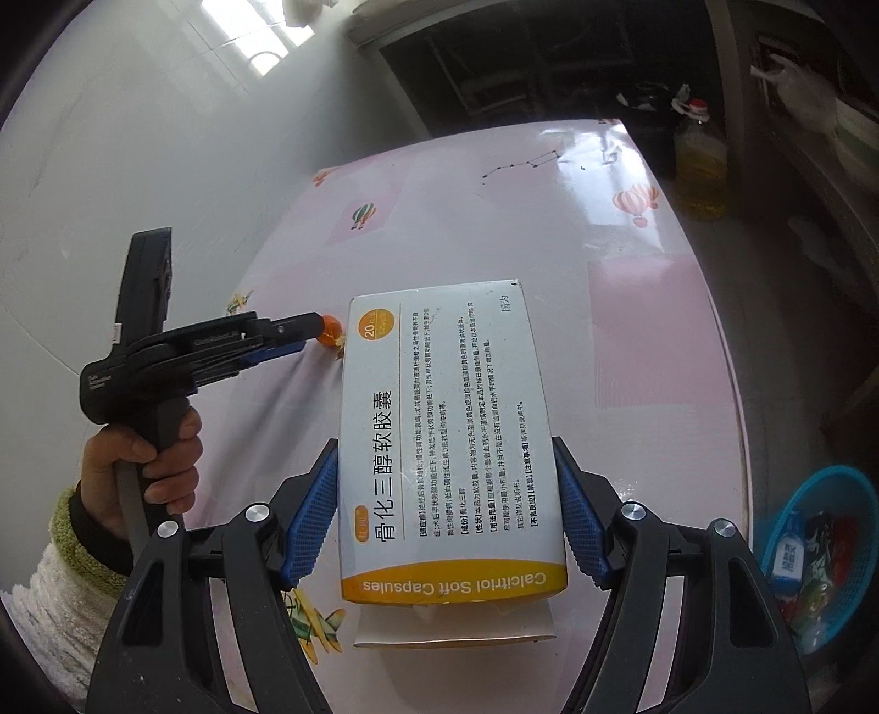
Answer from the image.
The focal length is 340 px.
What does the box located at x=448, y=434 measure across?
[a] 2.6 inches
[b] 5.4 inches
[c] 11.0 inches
a

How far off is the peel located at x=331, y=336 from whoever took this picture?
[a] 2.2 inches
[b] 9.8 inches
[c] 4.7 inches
b

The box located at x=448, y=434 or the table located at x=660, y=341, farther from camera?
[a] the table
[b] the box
a

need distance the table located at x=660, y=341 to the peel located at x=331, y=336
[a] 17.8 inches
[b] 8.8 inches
b

